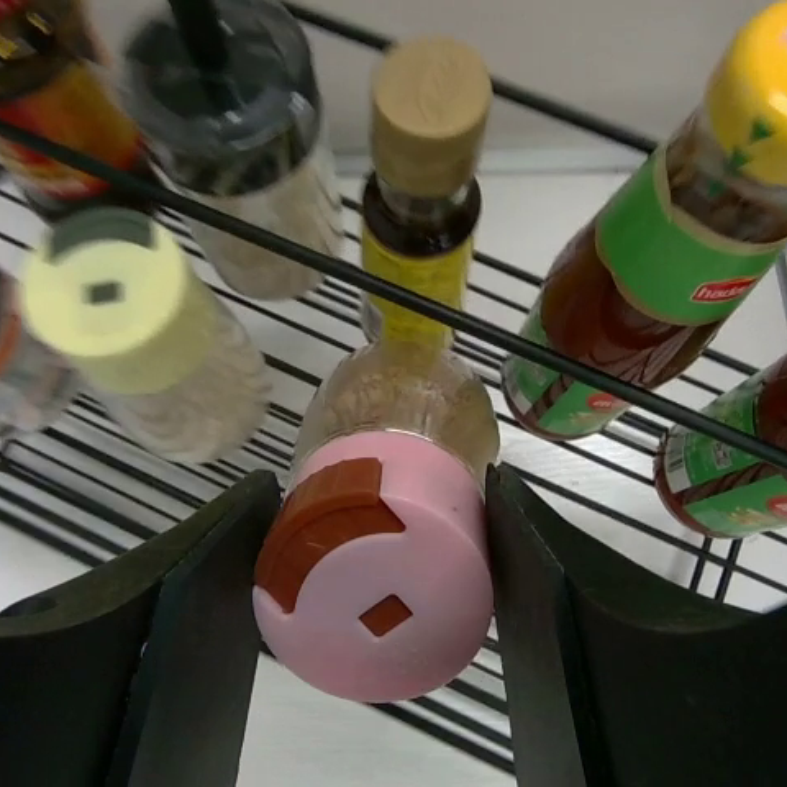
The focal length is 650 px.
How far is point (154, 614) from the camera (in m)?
0.080
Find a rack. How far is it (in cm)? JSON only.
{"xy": [76, 484], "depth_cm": 41.3}
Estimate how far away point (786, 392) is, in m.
0.189
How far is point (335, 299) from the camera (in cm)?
44.6
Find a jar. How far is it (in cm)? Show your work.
Location: (115, 299)
Edges: (92, 386), (203, 284)
Span in pixels = √((203 - 92)² + (386 - 284)²) = 151 px
Real span ≈ 4.5 cm
Depth = focal length · real span / span in pixels = 650 · 4.5 / 151 = 19.4 cm
